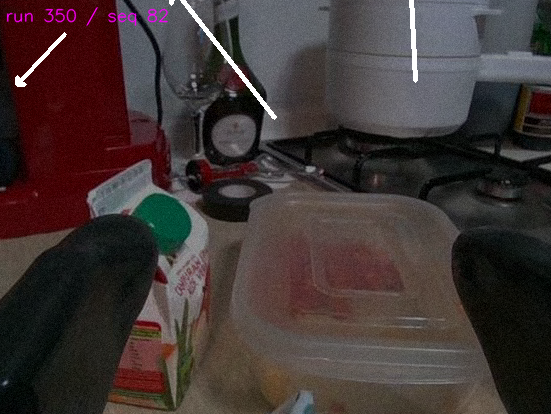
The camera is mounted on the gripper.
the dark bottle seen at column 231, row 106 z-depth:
58.0 centimeters.
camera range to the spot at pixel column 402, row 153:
61.0 centimeters.
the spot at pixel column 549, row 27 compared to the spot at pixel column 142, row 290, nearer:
The spot at pixel column 142, row 290.
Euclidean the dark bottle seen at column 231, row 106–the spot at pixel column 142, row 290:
50.4 centimeters.
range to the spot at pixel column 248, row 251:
28.2 centimeters.
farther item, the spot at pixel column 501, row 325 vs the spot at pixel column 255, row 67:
The spot at pixel column 255, row 67.
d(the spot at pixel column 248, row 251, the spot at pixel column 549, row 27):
89.1 centimeters.
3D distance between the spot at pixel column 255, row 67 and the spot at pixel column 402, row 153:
25.0 centimeters.
